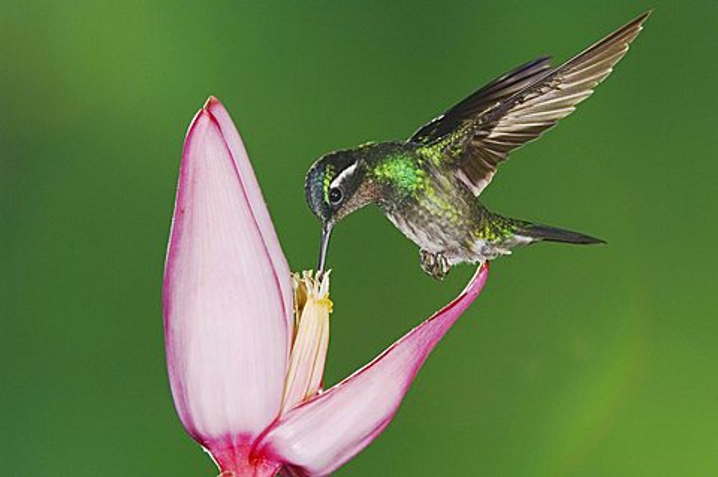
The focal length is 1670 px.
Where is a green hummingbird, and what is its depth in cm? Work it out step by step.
Pixel: (464, 162)
Endpoints: (320, 251), (649, 12)
Span in the image = √((649 − 320)² + (251 − 12)²) = 407 px
True span ≈ 11.8 cm
Depth = focal length × true span / span in the image = 1670 × 11.8 / 407 = 48.4 cm
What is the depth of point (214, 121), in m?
0.413
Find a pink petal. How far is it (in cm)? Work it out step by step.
Pixel: (223, 295)
Endpoints: (214, 106), (232, 444)
Span in the image = √((232 − 214)² + (444 − 106)²) = 338 px
True span ≈ 8.4 cm
Depth = focal length × true span / span in the image = 1670 × 8.4 / 338 = 41.5 cm
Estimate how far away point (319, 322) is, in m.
0.447
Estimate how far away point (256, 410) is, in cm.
42.1
